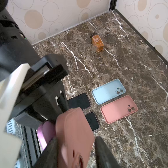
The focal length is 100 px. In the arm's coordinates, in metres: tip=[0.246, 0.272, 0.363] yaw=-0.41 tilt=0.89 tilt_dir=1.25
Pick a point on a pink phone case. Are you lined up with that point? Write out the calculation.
Pink phone case: at (73, 136)
Where the gripper would land if it went straight down: (76, 141)
Error right in the image ≈ -0.003 m
Error up in the image ≈ 0.004 m
Image right, in the arm's axes = (cos(yaw), sin(yaw)) = (cos(-0.41), sin(-0.41)) = (0.917, -0.399)
Image up, in the arm's axes = (-sin(yaw), cos(yaw)) = (0.399, 0.917)
Move = error right · image right + error up · image up = -0.003 · (0.917, -0.399) + 0.004 · (0.399, 0.917) = (-0.001, 0.005) m
Goal = tip + move = (0.246, 0.272) + (-0.001, 0.005) = (0.245, 0.277) m
Length of the move = √((-0.001)² + 0.005²) = 0.005 m
Lined up (within 0.02 m)? 0.005 < 0.02, so yes
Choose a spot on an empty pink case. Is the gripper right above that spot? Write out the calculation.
Empty pink case: at (119, 108)
Where the gripper would land if it went straight down: (76, 141)
Error right in the image ≈ 0.159 m
Error up in the image ≈ 0.096 m
Image right, in the arm's axes = (cos(yaw), sin(yaw)) = (cos(-0.41), sin(-0.41)) = (0.917, -0.399)
Image up, in the arm's axes = (-sin(yaw), cos(yaw)) = (0.399, 0.917)
Move = error right · image right + error up · image up = 0.159 · (0.917, -0.399) + 0.096 · (0.399, 0.917) = (0.184, 0.025) m
Goal = tip + move = (0.246, 0.272) + (0.184, 0.025) = (0.430, 0.297) m
Length of the move = √(0.184² + 0.025²) = 0.186 m
Lined up (within 0.02 m)? 0.186 ≥ 0.02, so no
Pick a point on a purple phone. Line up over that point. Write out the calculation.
Purple phone: at (45, 131)
Where the gripper would land if it went straight down: (76, 141)
Error right in the image ≈ -0.032 m
Error up in the image ≈ 0.009 m
Image right, in the arm's axes = (cos(yaw), sin(yaw)) = (cos(-0.41), sin(-0.41)) = (0.917, -0.399)
Image up, in the arm's axes = (-sin(yaw), cos(yaw)) = (0.399, 0.917)
Move = error right · image right + error up · image up = -0.032 · (0.917, -0.399) + 0.009 · (0.399, 0.917) = (-0.026, 0.021) m
Goal = tip + move = (0.246, 0.272) + (-0.026, 0.021) = (0.220, 0.293) m
Length of the move = √((-0.026)² + 0.021²) = 0.033 m
Lined up already (within 0.02 m)? 0.033 ≥ 0.02, so no
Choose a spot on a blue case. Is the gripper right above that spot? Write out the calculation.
Blue case: at (108, 91)
Where the gripper would land if it went straight down: (76, 141)
Error right in the image ≈ 0.123 m
Error up in the image ≈ 0.176 m
Image right, in the arm's axes = (cos(yaw), sin(yaw)) = (cos(-0.41), sin(-0.41)) = (0.917, -0.399)
Image up, in the arm's axes = (-sin(yaw), cos(yaw)) = (0.399, 0.917)
Move = error right · image right + error up · image up = 0.123 · (0.917, -0.399) + 0.176 · (0.399, 0.917) = (0.183, 0.112) m
Goal = tip + move = (0.246, 0.272) + (0.183, 0.112) = (0.429, 0.384) m
Length of the move = √(0.183² + 0.112²) = 0.215 m
Lined up (within 0.02 m)? 0.215 ≥ 0.02, so no
